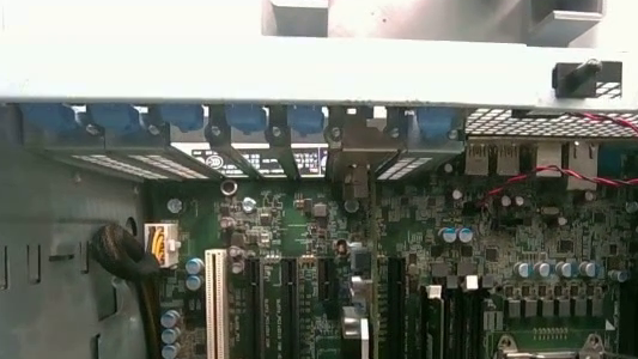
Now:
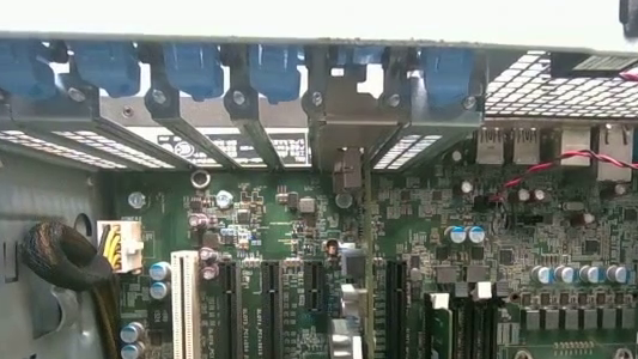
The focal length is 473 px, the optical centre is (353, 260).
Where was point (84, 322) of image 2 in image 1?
[131, 310]
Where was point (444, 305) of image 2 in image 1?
[437, 295]
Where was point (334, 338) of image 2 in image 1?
[345, 320]
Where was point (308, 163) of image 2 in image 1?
[321, 174]
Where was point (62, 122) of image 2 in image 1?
[141, 150]
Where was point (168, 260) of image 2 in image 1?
[201, 256]
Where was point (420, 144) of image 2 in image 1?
[416, 163]
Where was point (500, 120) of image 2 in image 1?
[485, 138]
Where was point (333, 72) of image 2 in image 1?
[348, 111]
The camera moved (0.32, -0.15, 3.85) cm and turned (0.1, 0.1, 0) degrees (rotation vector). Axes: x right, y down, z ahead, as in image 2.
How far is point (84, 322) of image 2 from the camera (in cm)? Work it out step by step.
Same point in image 1: (131, 310)
Lens distortion: small
With the camera's turn undone = (131, 310) rotated by (-0.1, -0.1, 0) degrees = (130, 311)
Disparity in x = 130 - 84 = 46 px
Pixels from centre = 130 - 353 = -223 px
Depth = (focal length × move right - pixels from centre × move ahead) / disparity = (473 × 0.32 - (-223) × 3.85) / 46 = (151.36 - (-858.55)) / 46 = 1009.91 / 46 = 22.0 cm
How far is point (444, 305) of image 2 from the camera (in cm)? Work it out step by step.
Same point in image 1: (437, 295)
Lens distortion: small
With the camera's turn undone = (437, 295) rotated by (-0.1, -0.1, 0) degrees = (436, 296)
Disparity in y = 296 - 305 = -9 px, too small to triangulate
Depth by eye ≈ 22.2 cm
